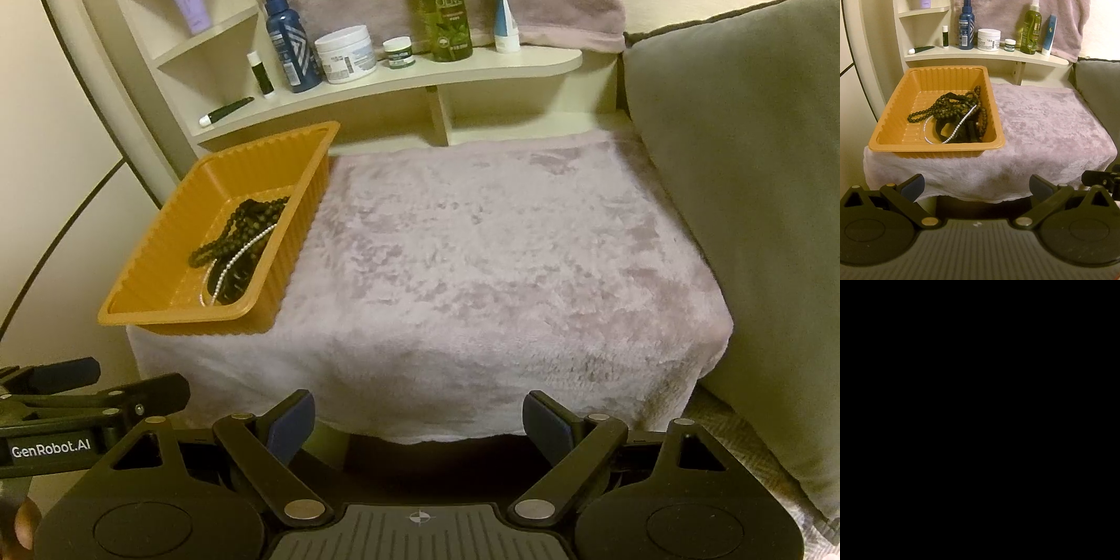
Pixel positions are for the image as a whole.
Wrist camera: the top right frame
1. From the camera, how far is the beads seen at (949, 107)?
approximately 31.9cm
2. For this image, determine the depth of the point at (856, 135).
approximately 43.6cm
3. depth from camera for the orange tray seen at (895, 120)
approximately 28.5cm
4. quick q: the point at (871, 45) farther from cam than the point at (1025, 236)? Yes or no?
yes
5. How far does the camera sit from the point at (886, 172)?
approximately 31.1cm
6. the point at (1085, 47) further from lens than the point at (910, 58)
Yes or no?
yes
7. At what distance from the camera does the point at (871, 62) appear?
approximately 39.0cm
